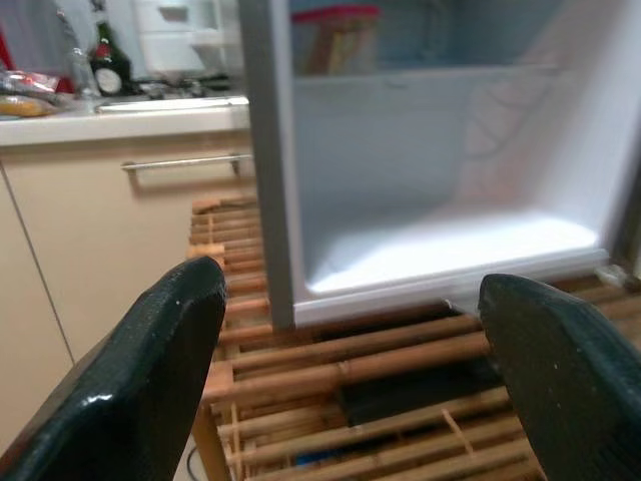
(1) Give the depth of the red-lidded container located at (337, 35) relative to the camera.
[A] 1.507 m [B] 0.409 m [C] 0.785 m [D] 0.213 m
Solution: [B] 0.409 m
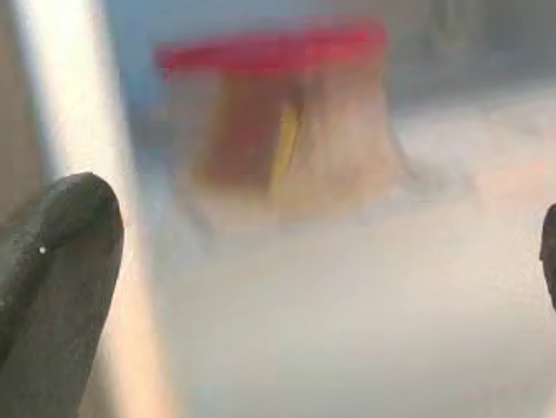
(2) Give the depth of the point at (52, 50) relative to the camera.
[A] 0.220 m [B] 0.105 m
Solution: [B] 0.105 m
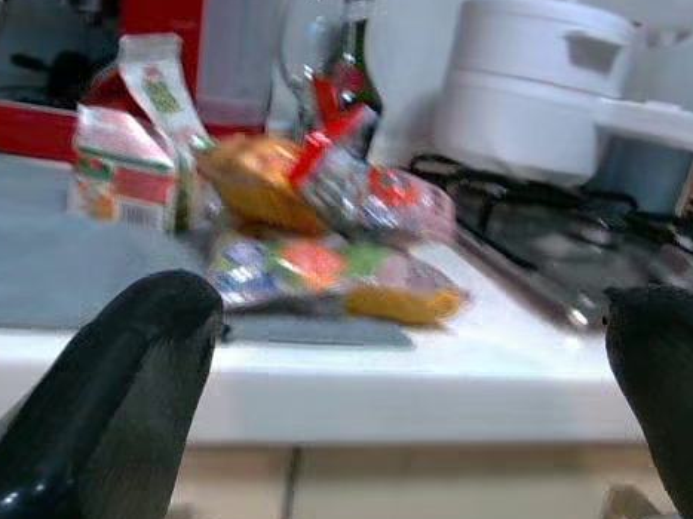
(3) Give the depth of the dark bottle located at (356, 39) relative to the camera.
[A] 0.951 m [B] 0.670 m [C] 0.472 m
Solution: [B] 0.670 m
